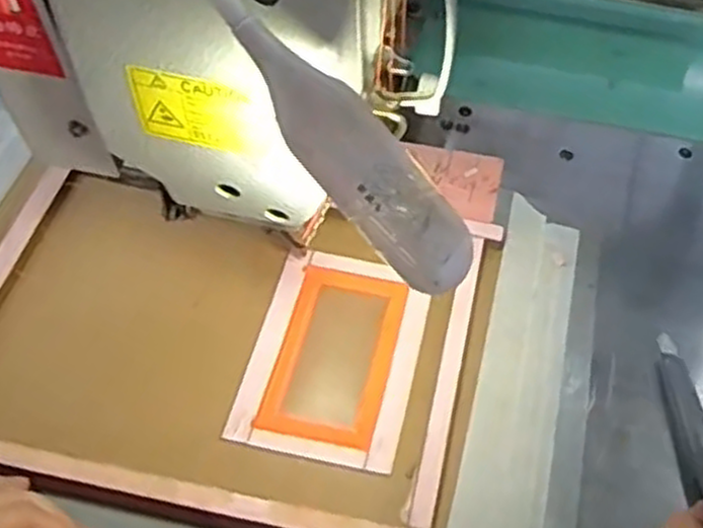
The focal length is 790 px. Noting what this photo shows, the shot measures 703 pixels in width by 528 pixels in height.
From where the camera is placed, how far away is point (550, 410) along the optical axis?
441 millimetres

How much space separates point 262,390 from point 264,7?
0.798ft

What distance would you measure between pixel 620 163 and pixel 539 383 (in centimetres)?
18.2

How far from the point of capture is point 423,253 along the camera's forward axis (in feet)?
0.934

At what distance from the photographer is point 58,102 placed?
1.167 ft

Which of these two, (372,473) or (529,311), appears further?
(529,311)

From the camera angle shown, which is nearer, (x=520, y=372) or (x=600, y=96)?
(x=520, y=372)

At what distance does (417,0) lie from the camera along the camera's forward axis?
2.024ft

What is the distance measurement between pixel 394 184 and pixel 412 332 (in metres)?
0.203

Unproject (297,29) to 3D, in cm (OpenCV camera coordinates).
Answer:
(-1.9, -8.2, 27.4)

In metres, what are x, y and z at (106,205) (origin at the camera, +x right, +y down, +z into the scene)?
(-0.155, -0.039, 0.526)

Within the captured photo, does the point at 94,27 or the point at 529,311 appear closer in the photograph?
the point at 94,27

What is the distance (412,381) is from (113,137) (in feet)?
0.688

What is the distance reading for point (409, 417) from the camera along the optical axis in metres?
0.445

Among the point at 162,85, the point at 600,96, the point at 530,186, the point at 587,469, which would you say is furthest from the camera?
the point at 600,96

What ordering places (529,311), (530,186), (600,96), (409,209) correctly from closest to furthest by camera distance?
(409,209)
(529,311)
(530,186)
(600,96)

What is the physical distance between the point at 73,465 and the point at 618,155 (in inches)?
15.31

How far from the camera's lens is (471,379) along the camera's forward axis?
0.451m

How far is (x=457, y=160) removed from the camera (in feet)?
1.754

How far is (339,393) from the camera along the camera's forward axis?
45.3 cm

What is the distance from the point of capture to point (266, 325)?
47.6 cm

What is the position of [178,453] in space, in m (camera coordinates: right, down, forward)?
(-0.088, 0.097, 0.433)

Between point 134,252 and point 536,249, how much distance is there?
25.1 centimetres
